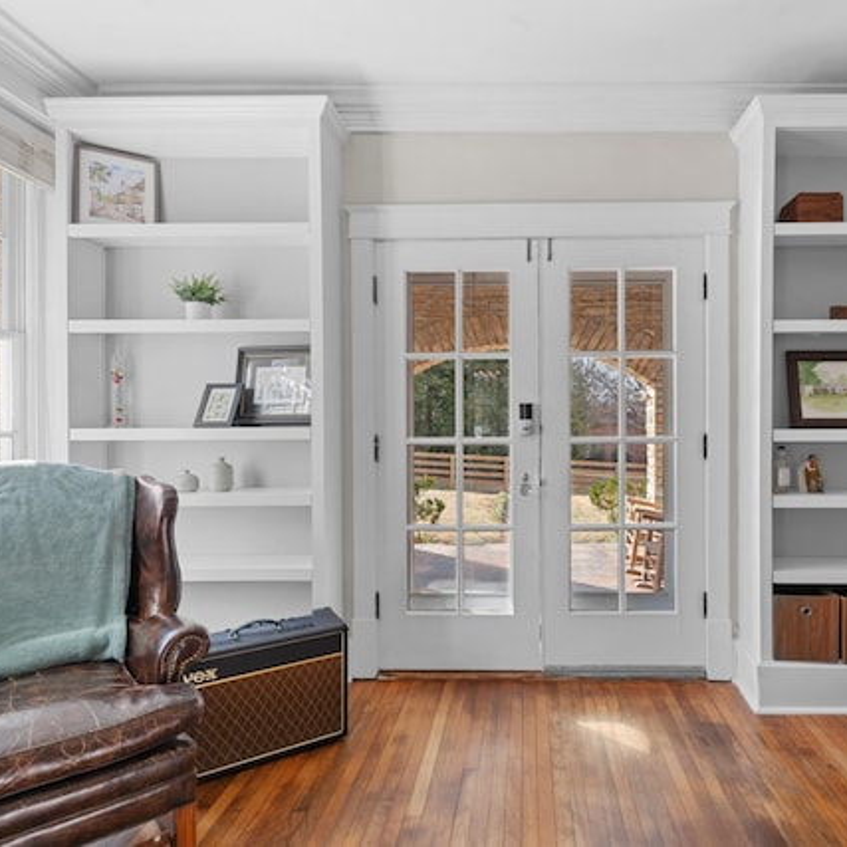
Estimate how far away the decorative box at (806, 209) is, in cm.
316.6
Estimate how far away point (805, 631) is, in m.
3.13
